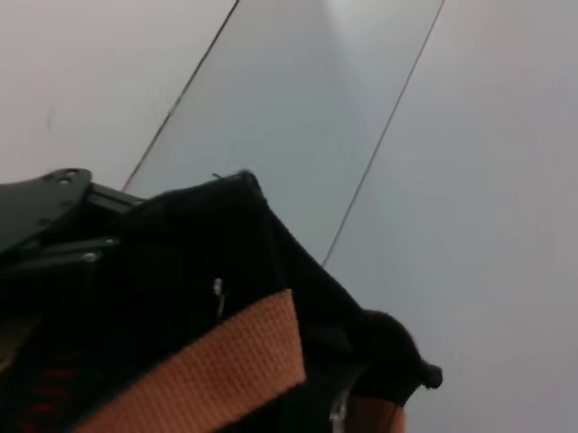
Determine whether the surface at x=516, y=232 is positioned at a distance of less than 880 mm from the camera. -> yep
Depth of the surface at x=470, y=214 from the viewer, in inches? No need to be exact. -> 25 in
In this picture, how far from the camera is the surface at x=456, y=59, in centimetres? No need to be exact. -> 73 cm
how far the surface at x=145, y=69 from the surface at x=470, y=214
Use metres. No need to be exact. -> 0.54 m
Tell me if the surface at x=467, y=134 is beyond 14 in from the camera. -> yep
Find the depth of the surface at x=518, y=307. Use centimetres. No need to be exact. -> 58 cm
